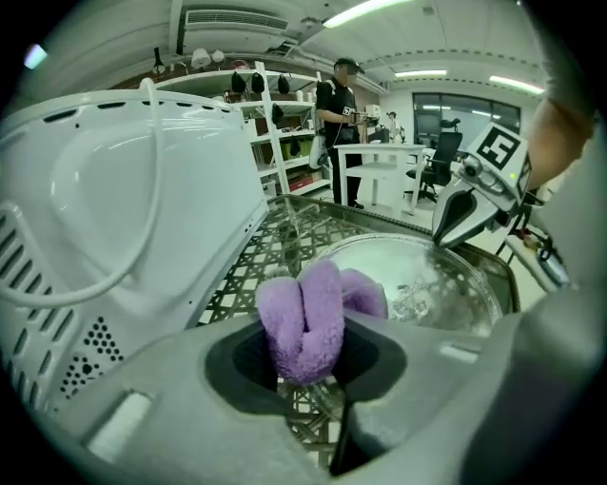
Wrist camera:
- What's the distance between the folded purple cloth at <309, 321> and the spot at <252, 205>? Use cm. Tell me briefly. If it isn't there, say "missing".
- Somewhere around 20.0 cm.
- Which is the closer of the two, the spot at <205, 282> or the spot at <386, 244>? Tell me briefly.
- That's the spot at <205, 282>.
